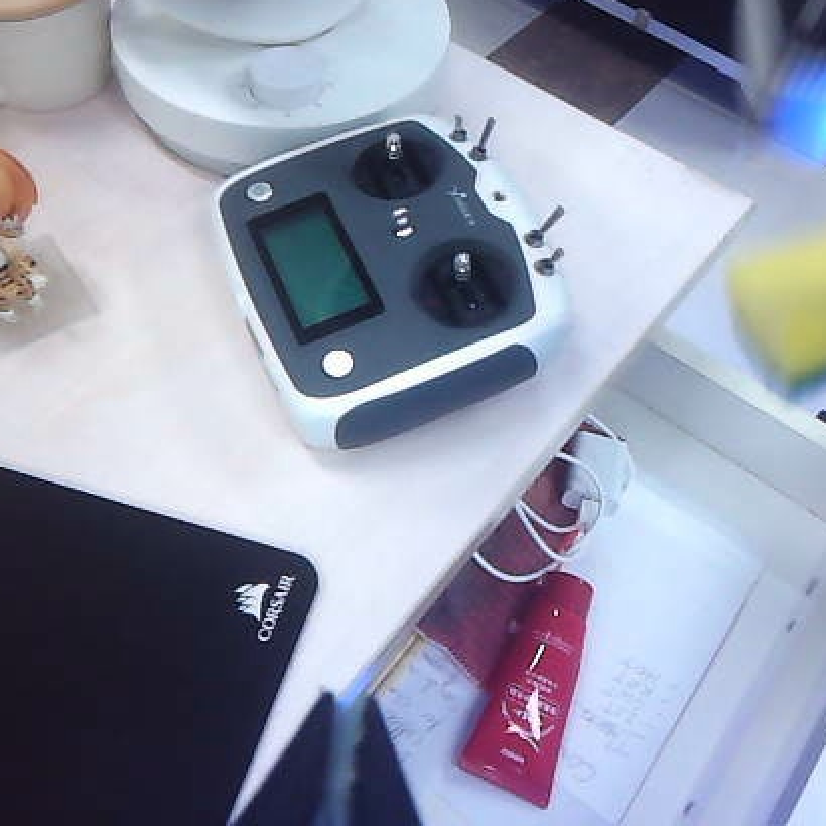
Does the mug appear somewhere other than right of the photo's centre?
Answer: Yes.
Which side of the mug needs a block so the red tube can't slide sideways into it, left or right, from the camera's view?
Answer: Right.
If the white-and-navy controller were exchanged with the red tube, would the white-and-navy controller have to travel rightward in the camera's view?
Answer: Yes.
